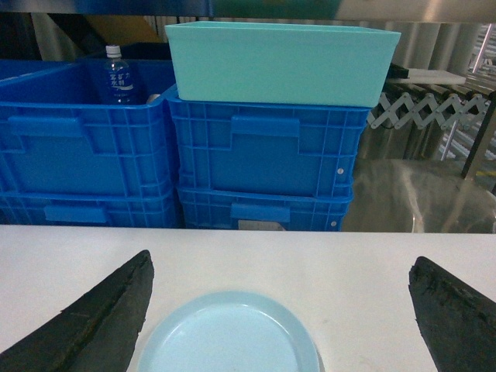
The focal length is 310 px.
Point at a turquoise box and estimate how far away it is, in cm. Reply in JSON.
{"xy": [278, 62], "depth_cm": 42.9}
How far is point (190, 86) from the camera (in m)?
0.456
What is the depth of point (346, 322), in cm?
38.4
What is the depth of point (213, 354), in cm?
34.3
